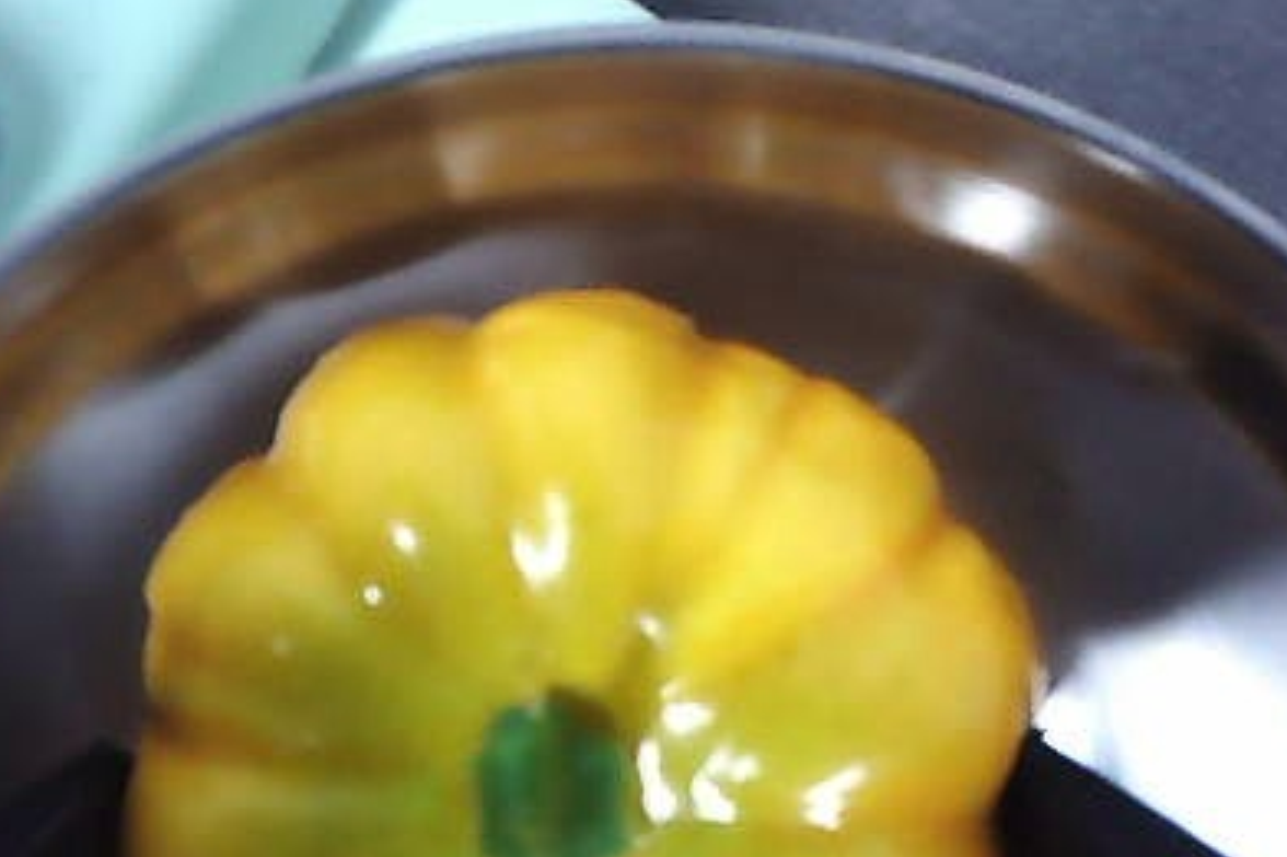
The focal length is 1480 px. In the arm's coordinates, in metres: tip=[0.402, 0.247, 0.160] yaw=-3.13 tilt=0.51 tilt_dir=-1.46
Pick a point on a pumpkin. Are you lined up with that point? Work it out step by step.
Pumpkin: pixel (576, 753)
Going straight down, the gripper lands at: (573, 790)
Gap right in the image ≈ 0.001 m
Gap up in the image ≈ 0.005 m
Image right, in the arm's axes = (cos(yaw), sin(yaw)) = (cos(-3.13), sin(-3.13)) = (-1.000, -0.012)
Image up, in the arm's axes = (-sin(yaw), cos(yaw)) = (0.012, -1.000)
Move = gap right * image right + gap up * image up = 0.001 * (-1.000, -0.012) + 0.005 * (0.012, -1.000) = (-0.001, -0.005) m
Target = tip + move = (0.402, 0.247) + (-0.001, -0.005) = (0.401, 0.242) m
Distance to move = sqrt((-0.001)^2 + (-0.005)^2) = 0.005 m
Lined up (within 0.02 m)? 0.005 < 0.02, so yes
